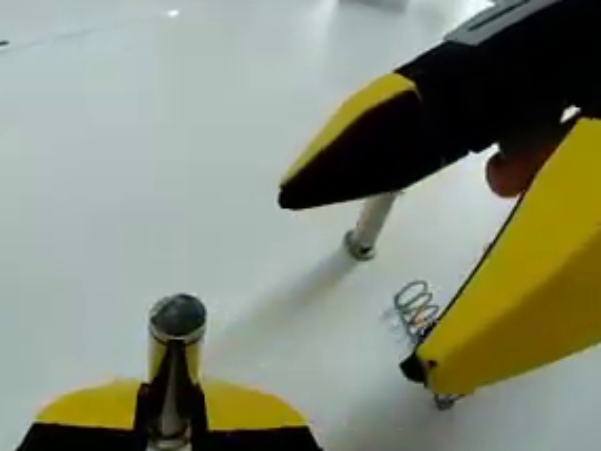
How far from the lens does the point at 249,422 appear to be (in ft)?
0.293

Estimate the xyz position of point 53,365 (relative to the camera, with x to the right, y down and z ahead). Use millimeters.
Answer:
(-75, 47, 122)

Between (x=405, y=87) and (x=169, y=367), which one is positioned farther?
(x=405, y=87)

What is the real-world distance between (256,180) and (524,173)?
13.6cm

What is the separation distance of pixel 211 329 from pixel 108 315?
0.037m

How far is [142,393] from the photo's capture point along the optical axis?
0.095 metres

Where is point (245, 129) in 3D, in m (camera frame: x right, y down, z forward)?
(-0.032, -0.058, 0.264)

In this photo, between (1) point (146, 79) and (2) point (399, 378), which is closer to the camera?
(2) point (399, 378)

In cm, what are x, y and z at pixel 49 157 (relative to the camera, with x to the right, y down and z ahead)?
(-12.6, -3.4, 19.7)

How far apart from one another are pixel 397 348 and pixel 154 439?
9.6 cm

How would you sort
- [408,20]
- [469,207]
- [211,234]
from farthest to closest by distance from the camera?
[408,20] > [469,207] > [211,234]

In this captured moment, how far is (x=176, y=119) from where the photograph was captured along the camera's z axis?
254 millimetres

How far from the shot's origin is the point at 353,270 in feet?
0.636

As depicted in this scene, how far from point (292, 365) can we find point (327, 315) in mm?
29

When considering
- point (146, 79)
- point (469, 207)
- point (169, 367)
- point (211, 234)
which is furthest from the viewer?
point (146, 79)

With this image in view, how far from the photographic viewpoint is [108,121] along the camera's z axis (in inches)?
9.27

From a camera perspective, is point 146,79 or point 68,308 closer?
point 68,308

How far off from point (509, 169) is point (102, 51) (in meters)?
0.313

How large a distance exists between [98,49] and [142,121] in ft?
0.421

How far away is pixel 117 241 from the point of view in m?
0.170

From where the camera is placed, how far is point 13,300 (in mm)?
133

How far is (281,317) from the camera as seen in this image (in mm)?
165

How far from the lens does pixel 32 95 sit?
23.8 cm
